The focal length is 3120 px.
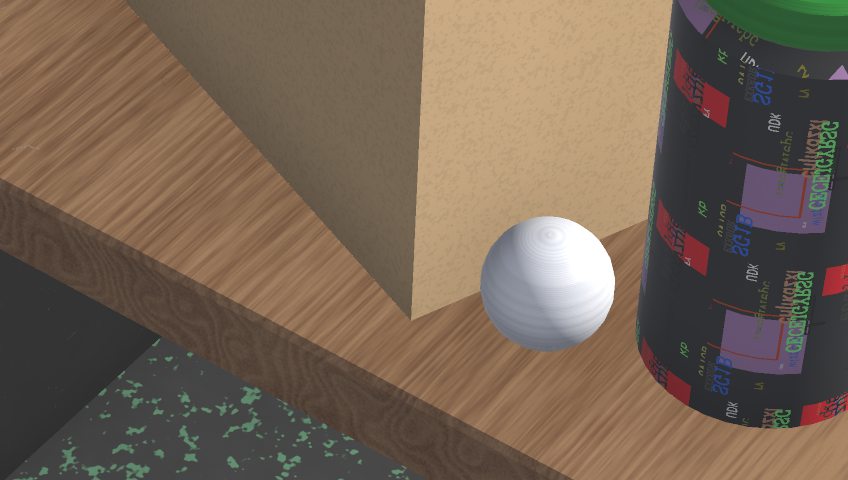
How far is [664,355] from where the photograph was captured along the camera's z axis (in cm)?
85.9

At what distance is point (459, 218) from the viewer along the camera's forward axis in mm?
874

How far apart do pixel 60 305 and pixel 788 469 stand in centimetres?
104.6

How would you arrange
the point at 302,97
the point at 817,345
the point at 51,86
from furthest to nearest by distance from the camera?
the point at 51,86 → the point at 302,97 → the point at 817,345

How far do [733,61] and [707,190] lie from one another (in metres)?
0.045

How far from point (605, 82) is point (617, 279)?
0.064m

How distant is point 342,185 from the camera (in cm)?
89.8

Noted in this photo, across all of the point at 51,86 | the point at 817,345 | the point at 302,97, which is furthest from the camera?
the point at 51,86

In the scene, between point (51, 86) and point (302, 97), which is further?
point (51, 86)

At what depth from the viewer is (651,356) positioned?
866 mm

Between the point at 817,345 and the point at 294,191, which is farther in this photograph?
the point at 294,191

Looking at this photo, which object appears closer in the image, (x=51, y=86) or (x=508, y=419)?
(x=508, y=419)

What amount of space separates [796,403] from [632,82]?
0.339 feet

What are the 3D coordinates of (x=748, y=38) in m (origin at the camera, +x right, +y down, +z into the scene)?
(0.081, -0.050, 0.775)

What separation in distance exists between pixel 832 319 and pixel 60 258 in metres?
0.239

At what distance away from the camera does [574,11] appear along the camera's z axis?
0.847 meters

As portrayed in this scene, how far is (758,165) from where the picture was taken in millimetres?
793

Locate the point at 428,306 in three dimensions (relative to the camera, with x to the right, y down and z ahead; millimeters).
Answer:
(1, 19, 891)

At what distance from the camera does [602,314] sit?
2.849 feet

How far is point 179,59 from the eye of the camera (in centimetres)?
96.9

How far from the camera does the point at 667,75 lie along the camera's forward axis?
0.812m

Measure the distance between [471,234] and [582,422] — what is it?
0.063 m

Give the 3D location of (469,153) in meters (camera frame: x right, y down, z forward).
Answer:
(0.013, -0.024, 0.859)
